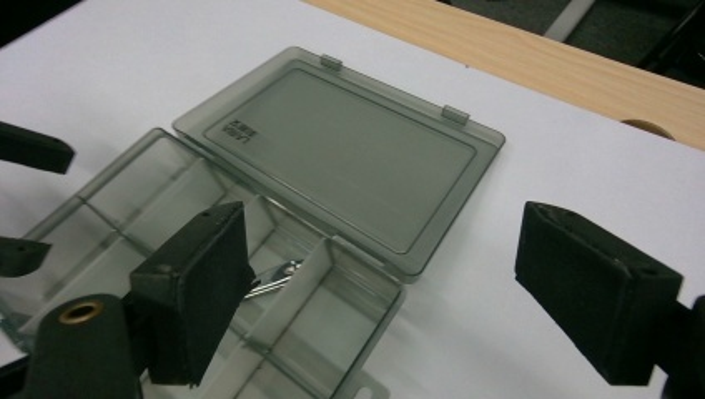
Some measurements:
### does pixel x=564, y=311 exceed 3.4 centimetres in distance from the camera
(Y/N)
Y.

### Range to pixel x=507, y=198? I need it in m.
Somewhere near 0.243 metres.

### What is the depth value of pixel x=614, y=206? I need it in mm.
Approximately 233 millimetres.

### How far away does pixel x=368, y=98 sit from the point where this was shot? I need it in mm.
295 millimetres or so.

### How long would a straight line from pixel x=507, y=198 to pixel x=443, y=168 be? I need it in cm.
The distance is about 4.7 centimetres.

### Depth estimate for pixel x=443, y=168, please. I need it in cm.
About 25.5 centimetres from the camera.

